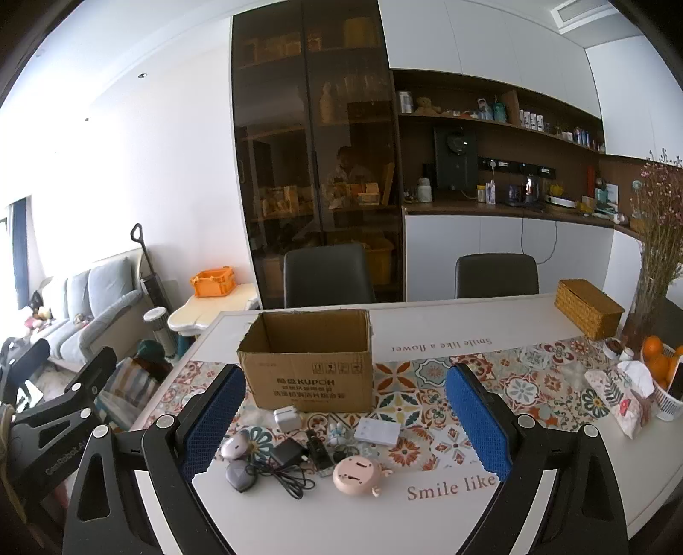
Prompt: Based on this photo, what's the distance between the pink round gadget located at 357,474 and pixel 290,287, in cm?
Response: approximately 93.0 cm

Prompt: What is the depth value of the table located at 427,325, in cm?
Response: approximately 72.5 cm

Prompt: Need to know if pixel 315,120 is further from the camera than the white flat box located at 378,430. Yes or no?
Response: yes

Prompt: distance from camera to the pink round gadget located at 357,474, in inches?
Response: approximately 12.5 in

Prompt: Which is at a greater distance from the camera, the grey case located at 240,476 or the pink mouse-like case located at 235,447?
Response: the pink mouse-like case

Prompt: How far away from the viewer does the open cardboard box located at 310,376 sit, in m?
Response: approximately 0.424 m

